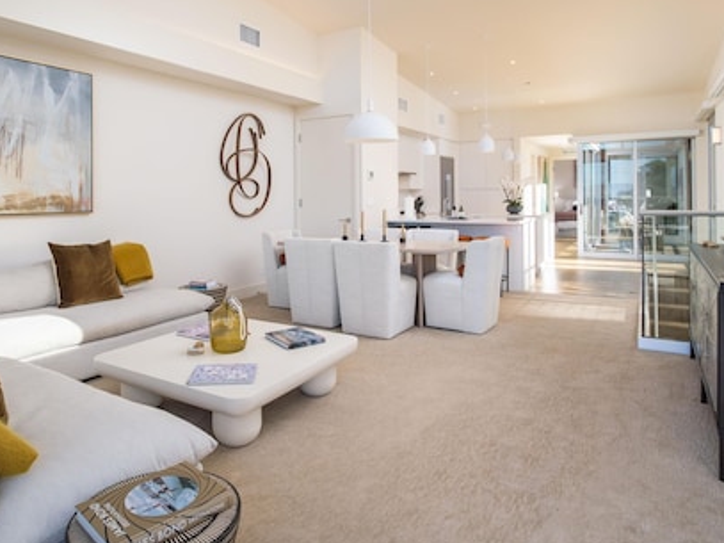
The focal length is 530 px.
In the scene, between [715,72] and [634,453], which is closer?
[634,453]

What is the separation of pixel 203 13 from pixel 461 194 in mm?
8263

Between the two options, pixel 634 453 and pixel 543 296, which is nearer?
pixel 634 453

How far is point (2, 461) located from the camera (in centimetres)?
145

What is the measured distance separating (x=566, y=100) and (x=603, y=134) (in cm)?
102

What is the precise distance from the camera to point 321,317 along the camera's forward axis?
492 cm

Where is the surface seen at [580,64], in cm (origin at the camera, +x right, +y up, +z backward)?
(343, 327, -821)

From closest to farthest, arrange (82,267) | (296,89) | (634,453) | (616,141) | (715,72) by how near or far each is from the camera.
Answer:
(634,453)
(82,267)
(296,89)
(715,72)
(616,141)

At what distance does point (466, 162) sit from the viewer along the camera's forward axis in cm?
1233

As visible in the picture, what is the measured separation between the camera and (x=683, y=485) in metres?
2.43

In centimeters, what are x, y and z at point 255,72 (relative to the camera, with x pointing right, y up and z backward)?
(-120, 223, -562)

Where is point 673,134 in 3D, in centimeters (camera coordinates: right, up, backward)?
(601, 271, -1039)

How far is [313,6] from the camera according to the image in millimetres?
5831

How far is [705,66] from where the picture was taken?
859 centimetres

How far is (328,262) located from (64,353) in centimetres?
221

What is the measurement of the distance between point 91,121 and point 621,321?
5.26m

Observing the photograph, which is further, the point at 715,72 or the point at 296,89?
the point at 715,72

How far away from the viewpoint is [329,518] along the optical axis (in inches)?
84.3

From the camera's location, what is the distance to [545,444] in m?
2.80

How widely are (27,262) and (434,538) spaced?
368 cm

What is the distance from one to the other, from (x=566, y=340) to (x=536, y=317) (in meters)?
0.86

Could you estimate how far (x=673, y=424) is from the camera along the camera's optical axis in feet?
9.94

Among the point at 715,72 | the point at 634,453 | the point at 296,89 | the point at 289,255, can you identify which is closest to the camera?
the point at 634,453
